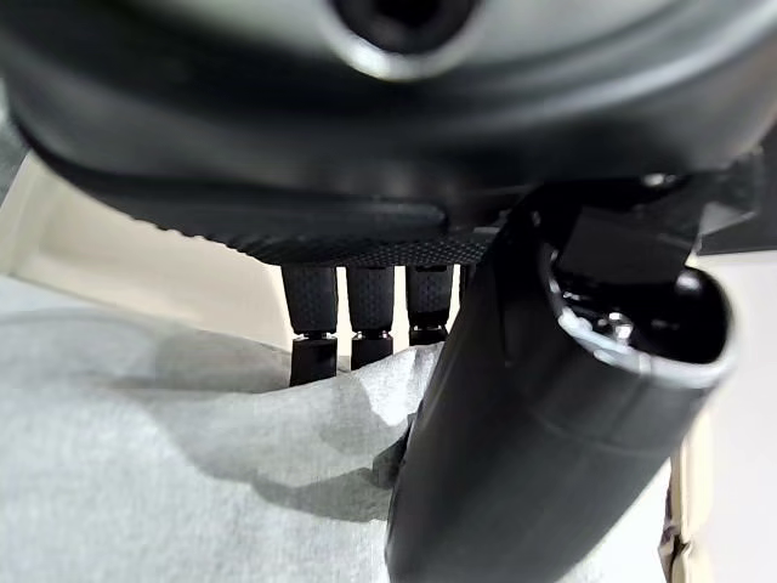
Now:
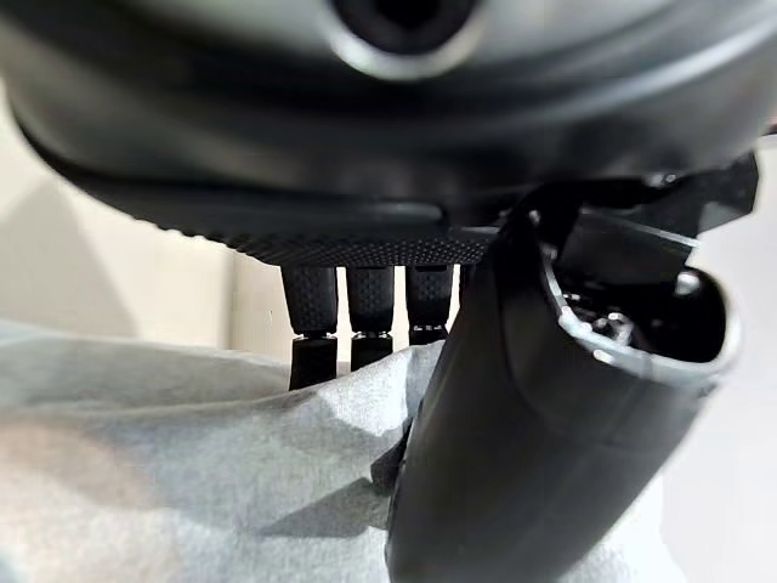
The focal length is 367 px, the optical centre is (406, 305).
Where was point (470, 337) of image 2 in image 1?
on the gripper
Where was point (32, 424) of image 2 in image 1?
hidden
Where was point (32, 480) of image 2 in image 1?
hidden
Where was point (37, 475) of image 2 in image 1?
hidden
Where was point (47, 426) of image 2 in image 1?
hidden
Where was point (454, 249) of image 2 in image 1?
on the gripper
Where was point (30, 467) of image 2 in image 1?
hidden
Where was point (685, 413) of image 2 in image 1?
on the gripper
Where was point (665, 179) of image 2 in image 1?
on the gripper
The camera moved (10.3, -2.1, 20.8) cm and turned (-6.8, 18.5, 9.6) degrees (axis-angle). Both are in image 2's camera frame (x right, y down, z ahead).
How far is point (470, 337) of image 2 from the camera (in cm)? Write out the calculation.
Match in image 1: it moves with the camera, so can't triangulate
Depth ≈ 8.0 cm
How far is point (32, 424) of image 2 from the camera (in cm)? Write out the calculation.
Match in image 1: hidden, so can't triangulate
Depth ≈ 12.7 cm
